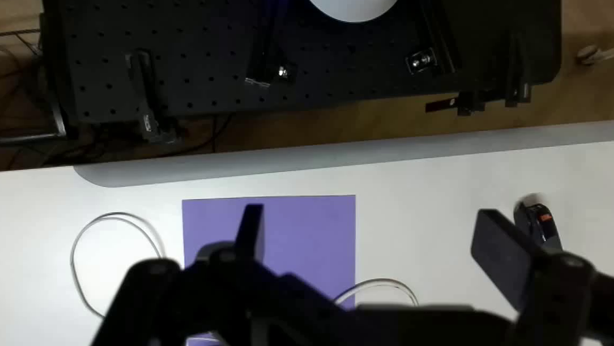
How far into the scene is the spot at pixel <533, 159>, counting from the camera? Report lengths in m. 0.659 m.
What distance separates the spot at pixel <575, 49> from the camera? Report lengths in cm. 161.4 cm.
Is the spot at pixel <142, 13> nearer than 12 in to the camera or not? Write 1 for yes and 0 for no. 0
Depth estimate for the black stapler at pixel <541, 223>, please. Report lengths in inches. 25.3 in.
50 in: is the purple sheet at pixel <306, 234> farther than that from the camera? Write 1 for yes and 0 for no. 0
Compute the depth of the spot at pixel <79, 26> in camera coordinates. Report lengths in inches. 19.3 in.
